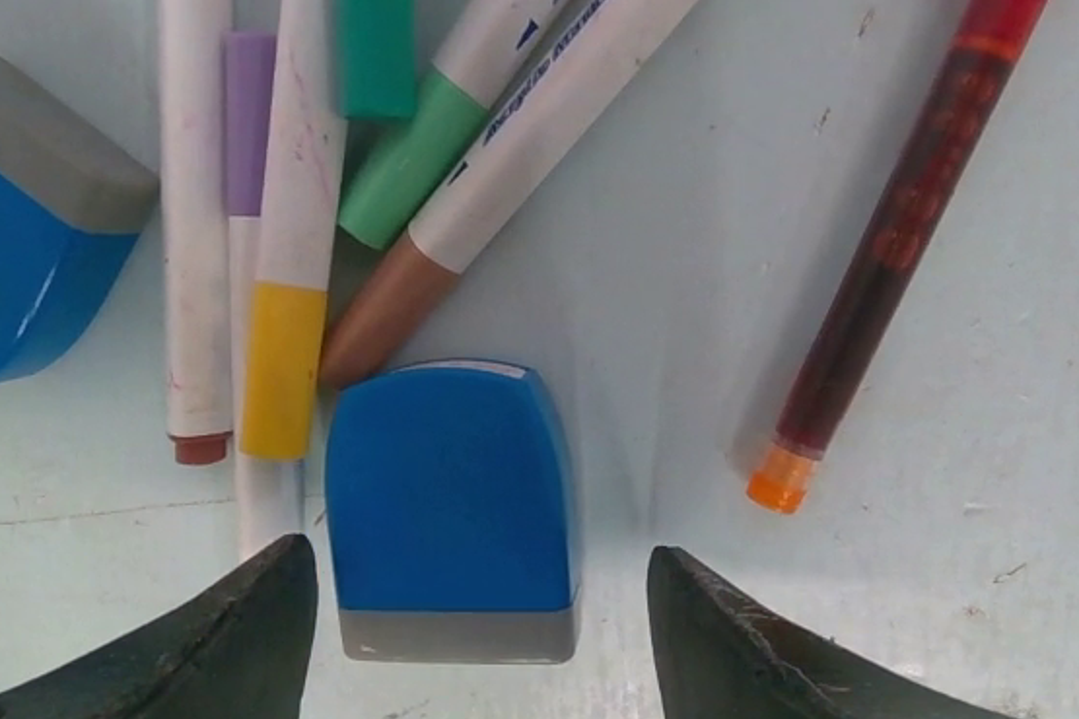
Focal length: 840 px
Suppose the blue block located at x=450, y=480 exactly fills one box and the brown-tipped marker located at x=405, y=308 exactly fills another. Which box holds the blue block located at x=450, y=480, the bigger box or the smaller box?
The bigger box
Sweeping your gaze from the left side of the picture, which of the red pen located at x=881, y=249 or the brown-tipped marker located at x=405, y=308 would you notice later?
The red pen
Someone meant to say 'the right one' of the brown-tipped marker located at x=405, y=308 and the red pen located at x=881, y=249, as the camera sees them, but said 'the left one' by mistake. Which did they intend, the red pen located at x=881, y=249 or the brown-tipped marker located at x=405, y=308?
The red pen
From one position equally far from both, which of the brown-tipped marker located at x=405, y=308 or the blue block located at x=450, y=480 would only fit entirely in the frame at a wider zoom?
The blue block
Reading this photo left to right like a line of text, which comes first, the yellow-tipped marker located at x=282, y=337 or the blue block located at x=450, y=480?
The yellow-tipped marker
